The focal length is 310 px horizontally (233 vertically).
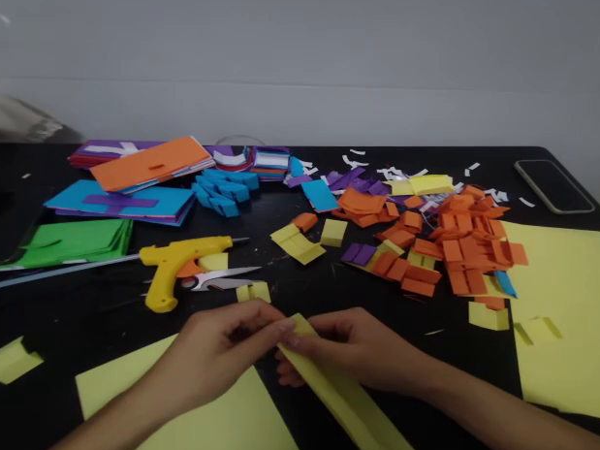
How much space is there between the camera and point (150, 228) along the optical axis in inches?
17.50

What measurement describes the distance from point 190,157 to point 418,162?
38.2 centimetres

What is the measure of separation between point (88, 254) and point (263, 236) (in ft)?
0.666

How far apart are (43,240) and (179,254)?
17.1 centimetres

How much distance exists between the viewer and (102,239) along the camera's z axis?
15.18 inches

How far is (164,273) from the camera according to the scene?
1.147 feet

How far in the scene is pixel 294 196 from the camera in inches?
19.11

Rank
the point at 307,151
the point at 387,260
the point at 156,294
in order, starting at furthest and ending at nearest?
the point at 307,151, the point at 387,260, the point at 156,294

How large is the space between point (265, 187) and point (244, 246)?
0.488 ft

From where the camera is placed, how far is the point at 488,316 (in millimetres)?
357

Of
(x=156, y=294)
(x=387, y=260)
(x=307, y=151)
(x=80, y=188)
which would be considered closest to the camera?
(x=156, y=294)

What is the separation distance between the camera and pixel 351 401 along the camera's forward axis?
10.75 inches

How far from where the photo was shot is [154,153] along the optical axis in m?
0.456

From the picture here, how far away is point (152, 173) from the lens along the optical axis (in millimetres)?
437

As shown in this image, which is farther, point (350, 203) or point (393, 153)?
point (393, 153)

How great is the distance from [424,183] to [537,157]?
0.283 m

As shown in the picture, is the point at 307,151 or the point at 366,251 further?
the point at 307,151

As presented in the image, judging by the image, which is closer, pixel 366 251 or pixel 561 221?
pixel 366 251

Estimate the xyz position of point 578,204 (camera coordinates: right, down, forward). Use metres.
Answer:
(0.452, -0.044, 0.471)

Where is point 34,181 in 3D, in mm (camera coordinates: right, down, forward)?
(-475, -106, 582)

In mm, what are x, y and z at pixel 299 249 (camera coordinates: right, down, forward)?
(-1, 41, 407)

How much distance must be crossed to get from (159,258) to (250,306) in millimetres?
149

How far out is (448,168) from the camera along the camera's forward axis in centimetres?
52.6
